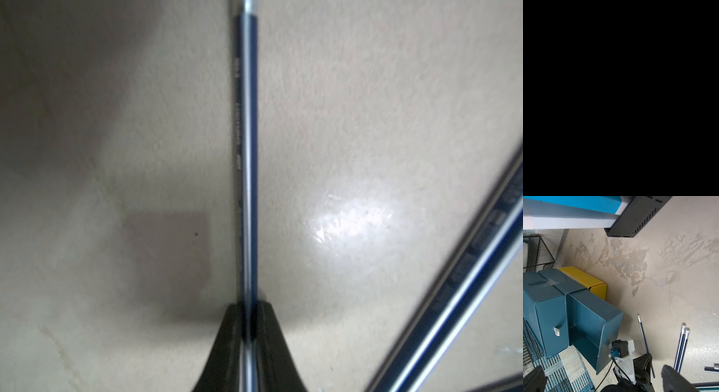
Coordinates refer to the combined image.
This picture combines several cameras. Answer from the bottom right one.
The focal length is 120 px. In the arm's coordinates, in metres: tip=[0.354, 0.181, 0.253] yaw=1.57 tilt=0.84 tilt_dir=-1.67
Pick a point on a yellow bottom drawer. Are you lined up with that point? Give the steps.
Yellow bottom drawer: at (587, 279)
Where the gripper would land if lowered vertically: (694, 299)
Gap right in the image ≈ -0.290 m
Gap up in the image ≈ -0.002 m
Image right, in the arm's axes = (cos(yaw), sin(yaw)) = (cos(1.57), sin(1.57)) = (0.001, 1.000)
Image up, in the arm's axes = (-sin(yaw), cos(yaw)) = (-1.000, 0.001)
Move = gap right * image right + gap up * image up = -0.290 * (0.001, 1.000) + (-0.002) * (-1.000, 0.001) = (0.002, -0.290) m
New position = tip + move = (0.354, 0.181) + (0.002, -0.290) = (0.356, -0.109) m
Length of the move = sqrt(0.002^2 + (-0.290)^2) = 0.290 m
Lined up (within 0.02 m)? 0.290 >= 0.02, so no
